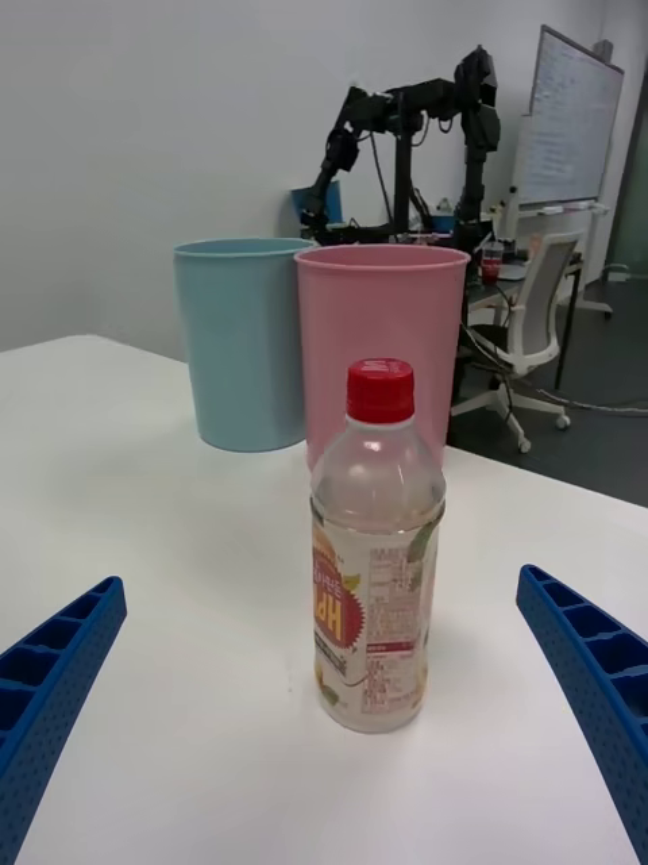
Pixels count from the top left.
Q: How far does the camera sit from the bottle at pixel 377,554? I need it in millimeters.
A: 248 mm
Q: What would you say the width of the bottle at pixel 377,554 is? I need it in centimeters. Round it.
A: 6 cm
